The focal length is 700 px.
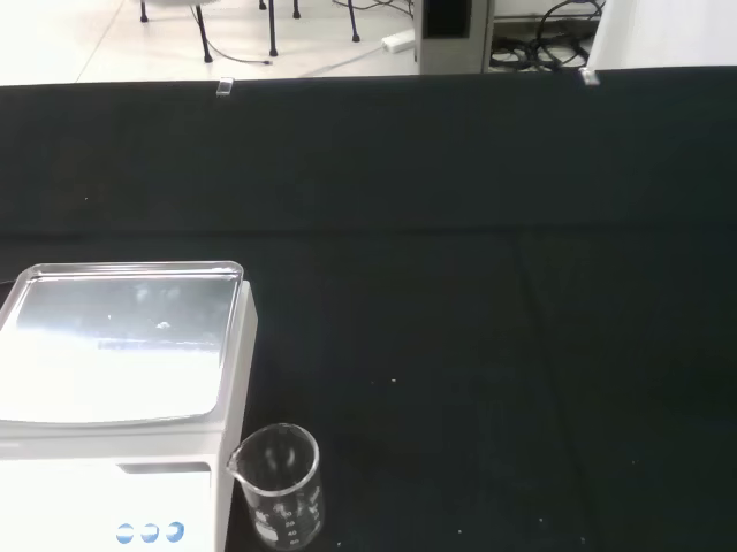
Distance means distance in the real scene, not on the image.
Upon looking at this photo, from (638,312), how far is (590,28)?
2092 millimetres

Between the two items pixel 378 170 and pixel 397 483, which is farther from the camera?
pixel 378 170

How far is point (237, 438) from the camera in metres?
0.53

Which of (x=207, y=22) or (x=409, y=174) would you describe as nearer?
(x=409, y=174)

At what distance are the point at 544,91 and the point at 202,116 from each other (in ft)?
1.47

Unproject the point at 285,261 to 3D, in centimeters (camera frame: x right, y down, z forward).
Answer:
(-8.6, -1.5, 69.5)

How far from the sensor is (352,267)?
27.07 inches

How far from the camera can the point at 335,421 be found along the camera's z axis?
556 mm

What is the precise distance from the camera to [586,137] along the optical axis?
0.85 m

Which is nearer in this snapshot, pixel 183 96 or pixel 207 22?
pixel 183 96

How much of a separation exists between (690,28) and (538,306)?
1.03 m

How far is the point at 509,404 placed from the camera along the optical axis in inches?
22.24

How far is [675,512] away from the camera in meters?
0.50

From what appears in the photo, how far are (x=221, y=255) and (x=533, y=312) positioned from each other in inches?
12.15

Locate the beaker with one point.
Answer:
(280, 485)

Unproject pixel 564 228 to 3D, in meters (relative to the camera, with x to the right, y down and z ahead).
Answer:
(0.199, -0.050, 0.726)

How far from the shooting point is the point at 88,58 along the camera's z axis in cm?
250.7

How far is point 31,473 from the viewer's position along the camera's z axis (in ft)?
1.55
